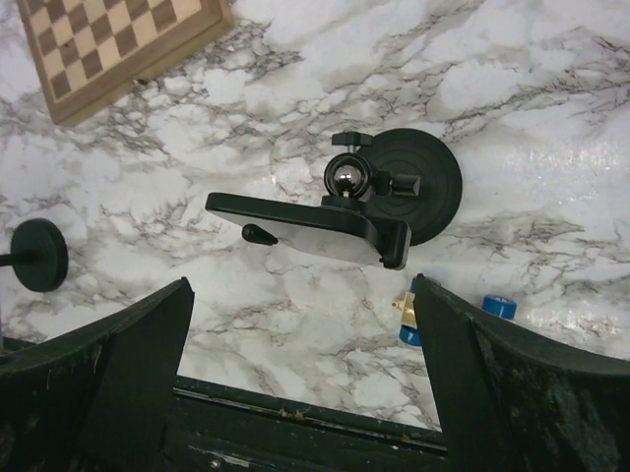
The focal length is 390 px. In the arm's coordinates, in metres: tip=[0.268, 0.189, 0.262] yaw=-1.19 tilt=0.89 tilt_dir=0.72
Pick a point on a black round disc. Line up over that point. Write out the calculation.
Black round disc: pixel (399, 151)
Where the gripper would land: (405, 246)
Offset right in the image ≈ -0.004 m
Offset up in the image ≈ 0.088 m
Image right, in the arm's axes = (cos(yaw), sin(yaw)) = (cos(-1.19), sin(-1.19)) = (0.372, -0.928)
Image up, in the arm's axes = (-sin(yaw), cos(yaw)) = (0.928, 0.372)
Move = offset right * image right + offset up * image up = -0.004 * (0.372, -0.928) + 0.088 * (0.928, 0.372) = (0.080, 0.036) m
Target = tip + move = (0.268, 0.189) + (0.080, 0.036) = (0.348, 0.225) m
Distance to move = sqrt(0.080^2 + 0.036^2) = 0.088 m
Already lined up (within 0.02 m)? 0.088 >= 0.02, so no
